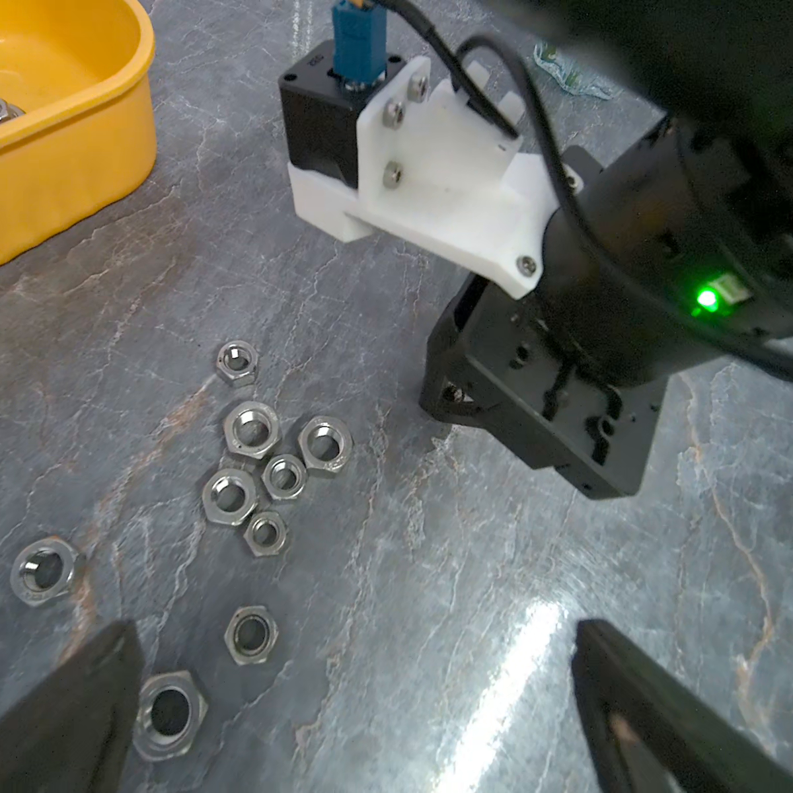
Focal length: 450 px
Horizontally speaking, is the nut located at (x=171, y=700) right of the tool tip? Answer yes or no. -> no
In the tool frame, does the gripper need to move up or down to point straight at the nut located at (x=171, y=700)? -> down
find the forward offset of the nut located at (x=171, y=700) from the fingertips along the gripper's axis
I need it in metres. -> 0.035 m
